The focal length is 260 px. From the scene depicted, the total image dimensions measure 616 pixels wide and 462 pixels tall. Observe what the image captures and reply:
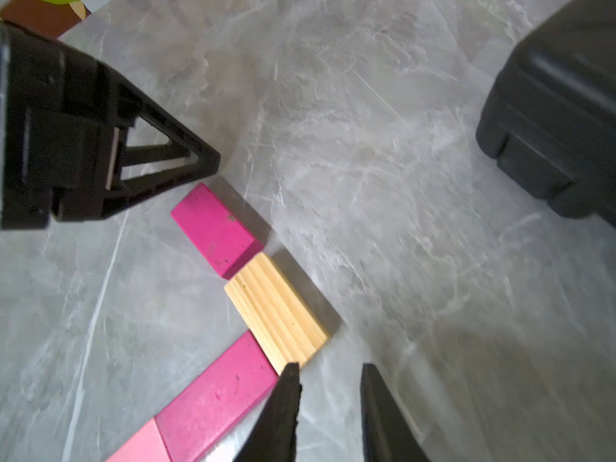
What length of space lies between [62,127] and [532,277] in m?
0.216

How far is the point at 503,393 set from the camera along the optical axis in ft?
0.373

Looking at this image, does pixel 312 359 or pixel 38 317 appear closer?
pixel 312 359

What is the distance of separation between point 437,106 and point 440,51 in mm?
49

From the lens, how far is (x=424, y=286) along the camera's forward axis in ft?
0.450

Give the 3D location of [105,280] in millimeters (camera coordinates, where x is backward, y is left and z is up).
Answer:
(-192, 138, -32)

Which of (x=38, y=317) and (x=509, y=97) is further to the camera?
(x=38, y=317)

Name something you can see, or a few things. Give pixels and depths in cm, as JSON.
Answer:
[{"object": "wood block", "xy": [277, 310], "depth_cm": 14.0}]

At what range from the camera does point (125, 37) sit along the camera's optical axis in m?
0.292

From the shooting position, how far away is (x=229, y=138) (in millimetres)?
208

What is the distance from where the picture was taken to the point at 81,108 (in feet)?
0.390

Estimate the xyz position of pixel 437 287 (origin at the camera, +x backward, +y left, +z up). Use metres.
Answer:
(-0.135, -0.071, -0.028)

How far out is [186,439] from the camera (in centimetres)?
13.1

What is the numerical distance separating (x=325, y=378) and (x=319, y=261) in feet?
0.193

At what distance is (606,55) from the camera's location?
0.284ft

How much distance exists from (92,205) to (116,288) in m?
0.082

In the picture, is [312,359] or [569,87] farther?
[312,359]

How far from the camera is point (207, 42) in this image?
0.840 ft
